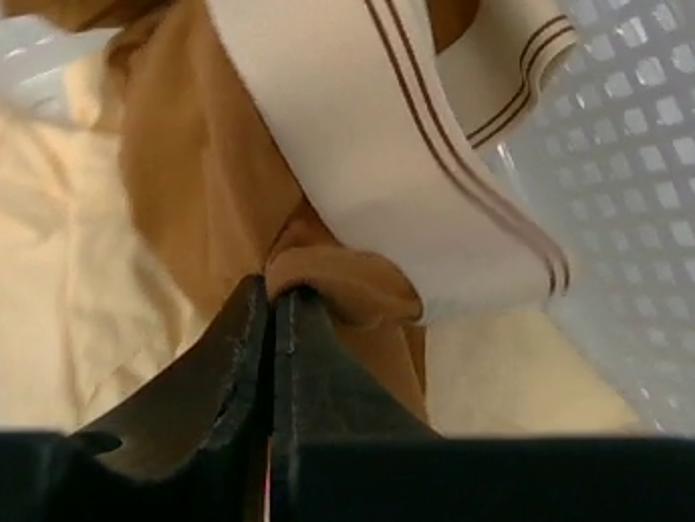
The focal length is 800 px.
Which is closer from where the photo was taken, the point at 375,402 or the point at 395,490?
the point at 395,490

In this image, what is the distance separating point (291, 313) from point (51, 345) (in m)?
0.156

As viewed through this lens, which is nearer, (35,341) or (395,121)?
(395,121)

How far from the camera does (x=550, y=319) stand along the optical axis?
0.872 ft

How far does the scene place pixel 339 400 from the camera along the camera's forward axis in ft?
0.289

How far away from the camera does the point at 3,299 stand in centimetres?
24.9

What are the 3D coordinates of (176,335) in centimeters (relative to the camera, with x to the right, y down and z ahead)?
(-5.4, 2.3, 25.1)

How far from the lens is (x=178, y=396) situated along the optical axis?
89 millimetres

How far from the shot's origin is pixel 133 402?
88mm

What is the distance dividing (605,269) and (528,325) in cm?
3.0

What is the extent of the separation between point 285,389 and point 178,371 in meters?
0.015

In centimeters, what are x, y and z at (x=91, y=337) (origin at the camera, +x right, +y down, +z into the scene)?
(-8.0, 2.4, 24.8)

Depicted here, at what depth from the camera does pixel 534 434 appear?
0.841 ft

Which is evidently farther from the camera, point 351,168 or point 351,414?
point 351,168

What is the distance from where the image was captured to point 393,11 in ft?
0.521

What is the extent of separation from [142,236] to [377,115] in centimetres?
10.2

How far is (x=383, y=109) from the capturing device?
16.1 cm

